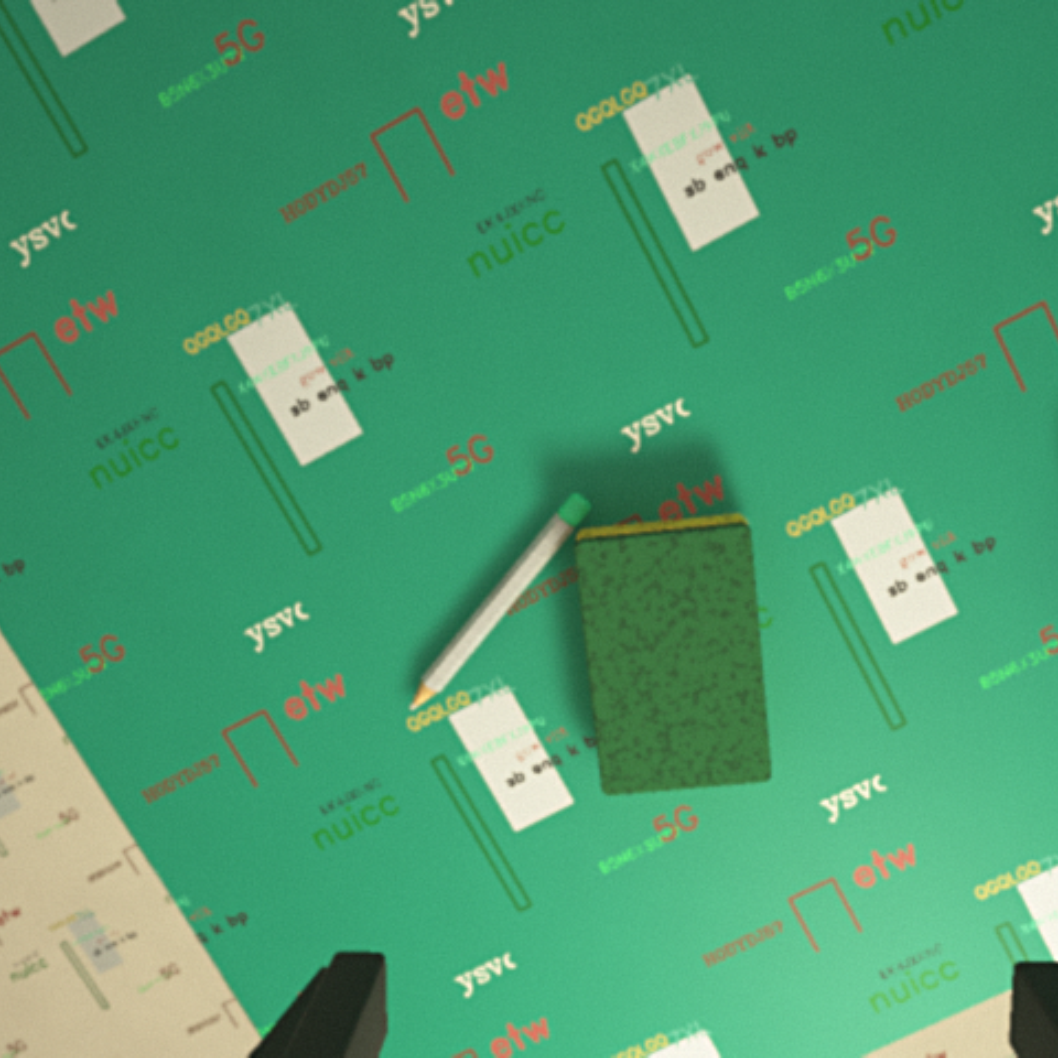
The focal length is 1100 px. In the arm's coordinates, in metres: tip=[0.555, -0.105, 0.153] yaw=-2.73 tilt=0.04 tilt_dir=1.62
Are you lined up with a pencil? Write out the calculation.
Pencil: at (503, 598)
Spot straight below the gripper: (663, 580)
Offset right in the image ≈ -0.058 m
Offset up in the image ≈ -0.011 m
Image right, in the arm's axes = (cos(yaw), sin(yaw)) = (cos(-2.73), sin(-2.73)) = (-0.916, -0.400)
Image up, in the arm's axes = (-sin(yaw), cos(yaw)) = (0.400, -0.916)
Move = offset right × image right + offset up × image up = -0.058 × (-0.916, -0.400) + (-0.011) × (0.400, -0.916) = (0.049, 0.033) m
New position = tip + move = (0.555, -0.105) + (0.049, 0.033) = (0.604, -0.072) m
Distance to move = √(0.049² + 0.033²) = 0.059 m
Lined up (within 0.02 m)? 0.059 ≥ 0.02, so no
